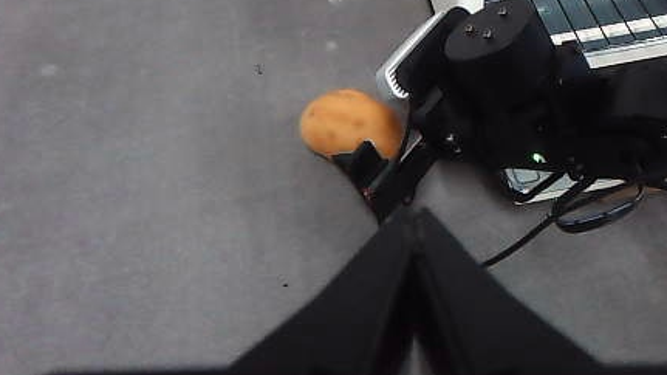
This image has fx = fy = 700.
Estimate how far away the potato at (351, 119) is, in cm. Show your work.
True span ≈ 5.6 cm
Endpoints: (351, 89), (351, 151)
Span in the image = 151 - 89 = 62 px
Distance from the camera = focal length × true span / span in the image = 700 × 5.6 / 62 = 63.2 cm
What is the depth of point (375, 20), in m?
0.750
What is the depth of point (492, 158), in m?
0.481
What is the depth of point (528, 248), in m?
0.557
